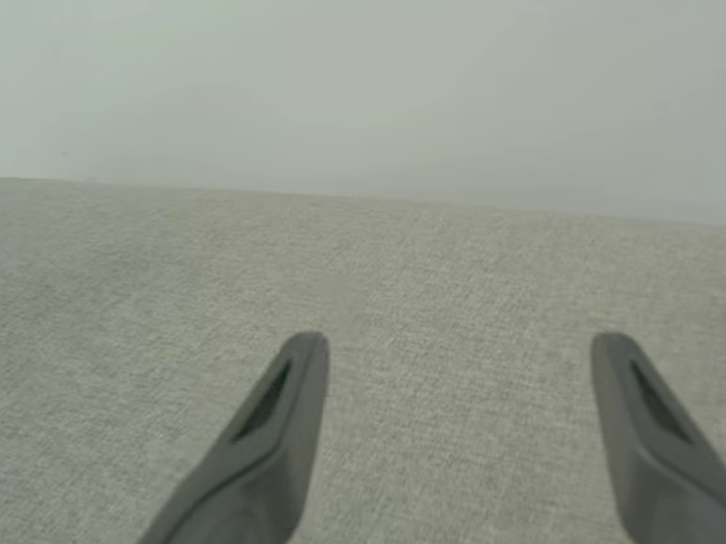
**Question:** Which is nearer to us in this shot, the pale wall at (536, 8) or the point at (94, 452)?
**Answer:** It's the point at (94, 452).

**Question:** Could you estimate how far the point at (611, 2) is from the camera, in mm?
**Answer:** About 406 millimetres from the camera.

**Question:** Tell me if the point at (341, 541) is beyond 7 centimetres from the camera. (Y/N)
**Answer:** Y

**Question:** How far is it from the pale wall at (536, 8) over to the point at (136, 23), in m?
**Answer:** Roughly 0.357 metres in a straight line.

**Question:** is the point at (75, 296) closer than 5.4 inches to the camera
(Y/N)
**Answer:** N

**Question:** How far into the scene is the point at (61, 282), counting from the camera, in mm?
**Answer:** Approximately 324 millimetres.

